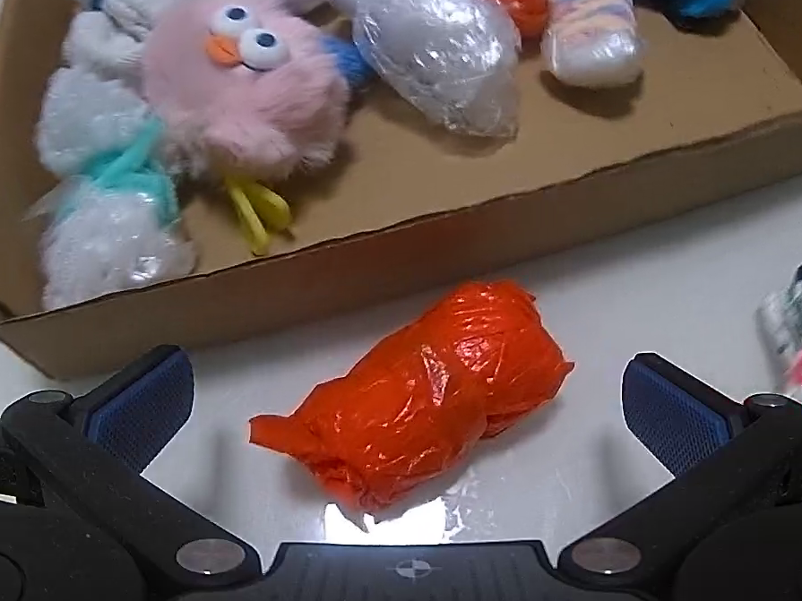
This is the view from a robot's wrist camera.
From the camera's view, is the claim 'the orange bag roll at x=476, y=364 is not left of the pink fuzzy toy' mistaken?
Answer: No.
Which side of the cardboard box at x=770, y=97 do I nudge, left or right, so it ends up closer to the middle of the image?
Answer: Right.
In a mirrored, selfie-style preview of this shot, which way from the pink fuzzy toy is the orange bag roll: right or left?
Answer: Left.
In top-left-origin pixel coordinates, is the y of the pink fuzzy toy minus the y of the orange bag roll positive or negative?
Answer: Negative.
If only the left half of the picture were blacked out, would the cardboard box at x=770, y=97 be mostly blacked out too?
Answer: No.
